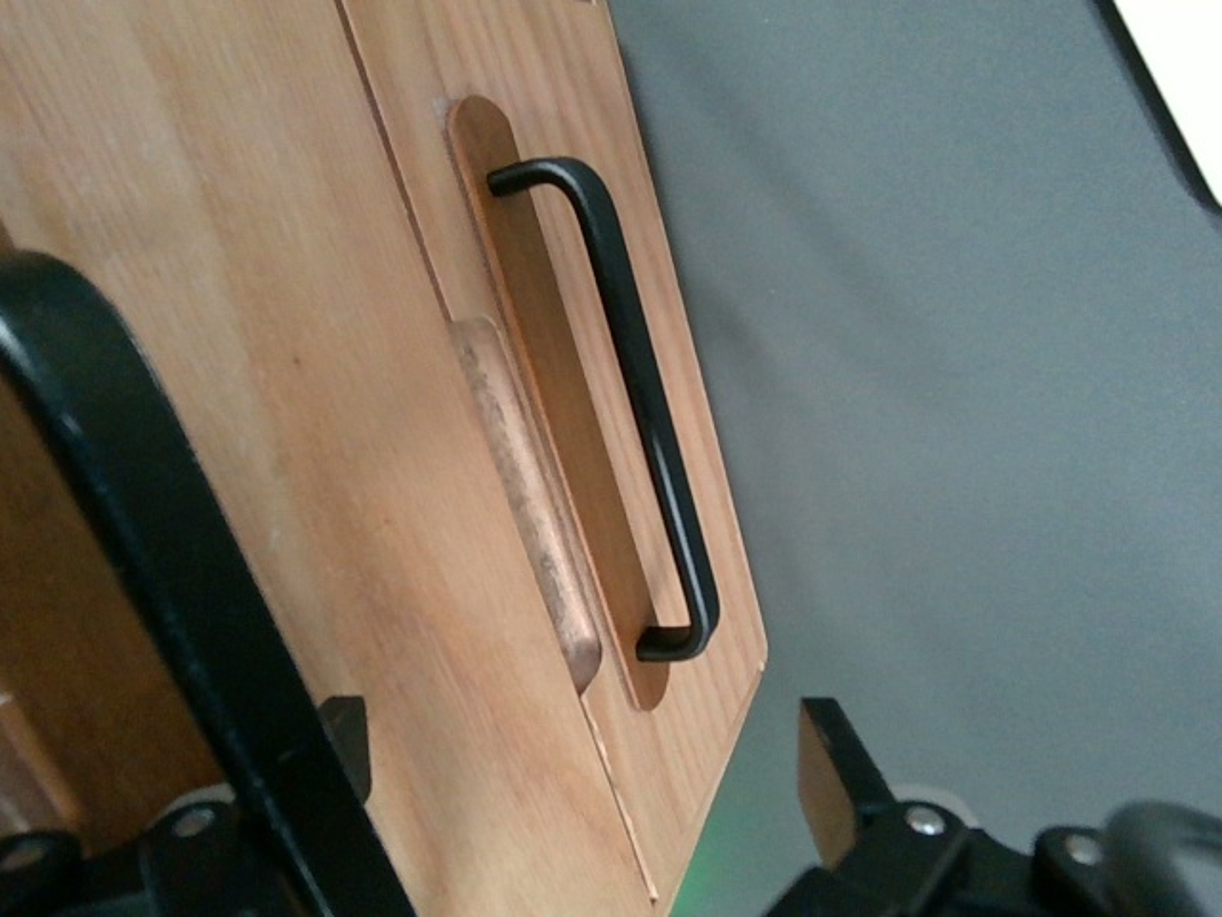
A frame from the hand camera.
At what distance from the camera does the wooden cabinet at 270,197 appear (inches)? around 5.5 inches
